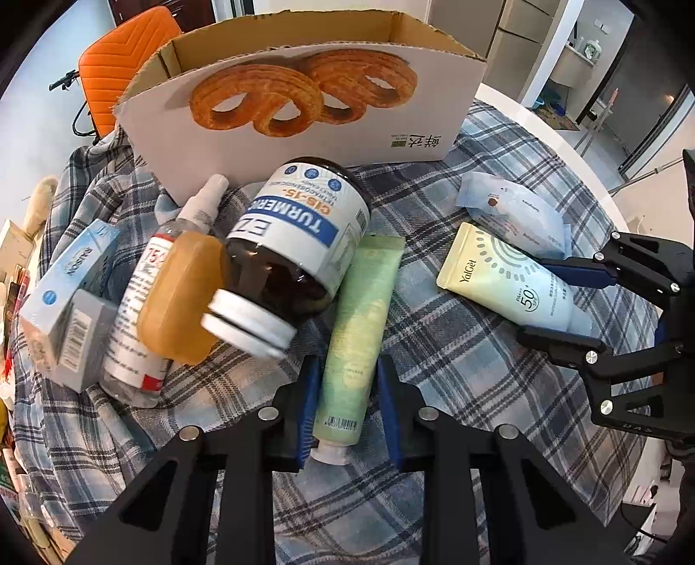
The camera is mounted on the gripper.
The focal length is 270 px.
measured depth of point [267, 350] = 91 mm
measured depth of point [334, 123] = 129 mm
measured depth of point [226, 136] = 116 mm
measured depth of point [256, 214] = 96 mm
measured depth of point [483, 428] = 118 mm
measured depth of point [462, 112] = 132 mm
